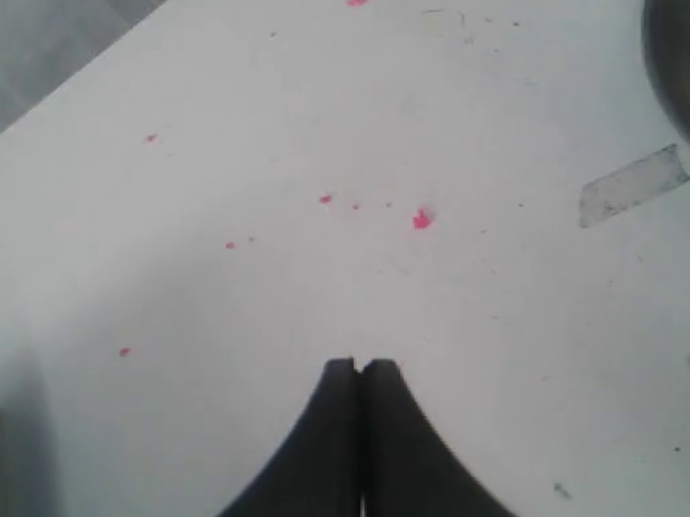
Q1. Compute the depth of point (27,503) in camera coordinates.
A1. 34.3cm

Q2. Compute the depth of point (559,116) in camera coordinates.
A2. 33.1cm

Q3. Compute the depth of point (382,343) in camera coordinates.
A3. 30.7cm

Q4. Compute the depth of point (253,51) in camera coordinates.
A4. 45.4cm

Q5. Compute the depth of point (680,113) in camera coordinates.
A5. 30.1cm

